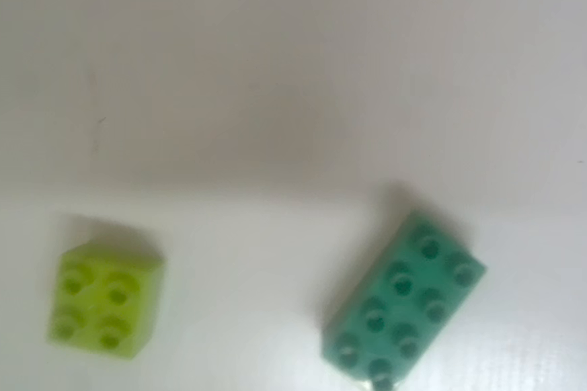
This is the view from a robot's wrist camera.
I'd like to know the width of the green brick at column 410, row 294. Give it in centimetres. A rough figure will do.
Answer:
roughly 3 centimetres
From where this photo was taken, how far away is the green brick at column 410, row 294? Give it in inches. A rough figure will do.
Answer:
It's roughly 6 inches from the lens.
